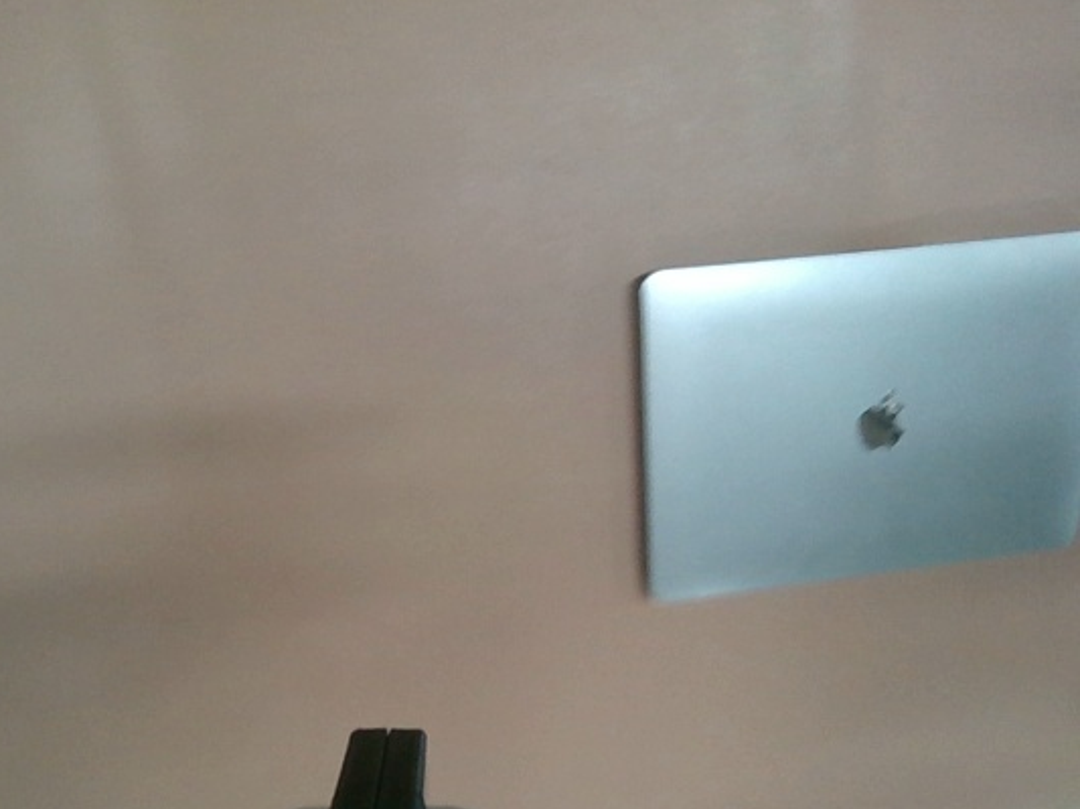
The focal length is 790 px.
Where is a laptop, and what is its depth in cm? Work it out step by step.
Position in the image: (856, 445)
Edges: (845, 254), (874, 573)
Size in pixels = √((874 − 845)² + (573 − 254)²) = 320 px
True size ≈ 21.1 cm
Distance = focal length × true size / size in pixels = 790 × 21.1 / 320 = 52.1 cm
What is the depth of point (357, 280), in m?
0.45
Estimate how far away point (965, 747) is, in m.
0.57
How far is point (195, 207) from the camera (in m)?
0.43
